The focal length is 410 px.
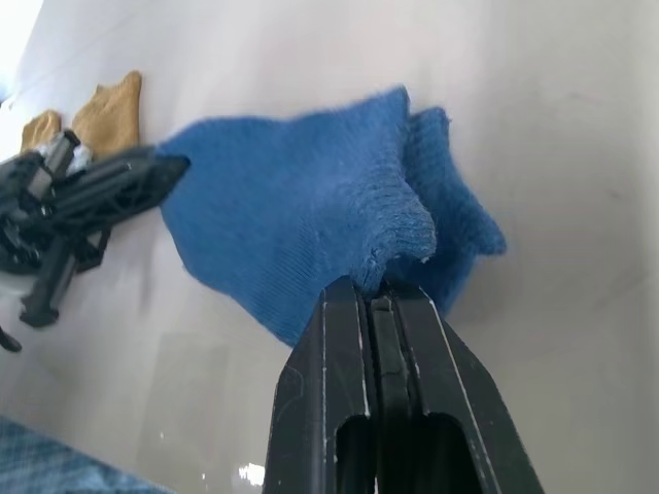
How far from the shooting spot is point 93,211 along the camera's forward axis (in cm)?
19.8

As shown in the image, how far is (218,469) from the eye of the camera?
18.4 cm

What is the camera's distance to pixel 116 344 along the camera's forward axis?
25.6 cm

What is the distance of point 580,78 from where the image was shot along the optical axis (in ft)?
0.448

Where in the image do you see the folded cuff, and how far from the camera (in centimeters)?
(395,241), 8.7 centimeters

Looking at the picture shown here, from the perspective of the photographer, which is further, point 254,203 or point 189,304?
point 189,304

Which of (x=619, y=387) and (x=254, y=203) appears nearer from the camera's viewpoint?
(x=619, y=387)

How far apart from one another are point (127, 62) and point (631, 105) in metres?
0.393

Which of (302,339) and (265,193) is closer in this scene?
(302,339)

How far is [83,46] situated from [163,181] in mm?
383

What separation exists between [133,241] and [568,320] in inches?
10.21

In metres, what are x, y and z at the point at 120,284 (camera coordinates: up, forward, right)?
(-0.027, 0.272, -0.139)

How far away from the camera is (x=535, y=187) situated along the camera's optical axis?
0.135 m

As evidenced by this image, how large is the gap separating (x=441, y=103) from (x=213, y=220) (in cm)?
10.6

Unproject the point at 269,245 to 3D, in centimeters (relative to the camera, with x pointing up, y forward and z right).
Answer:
(0.0, 14.9, -2.1)

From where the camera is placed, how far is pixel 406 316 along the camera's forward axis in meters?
0.071

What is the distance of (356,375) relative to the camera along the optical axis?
2.39 inches

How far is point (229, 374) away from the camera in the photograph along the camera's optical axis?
0.196m
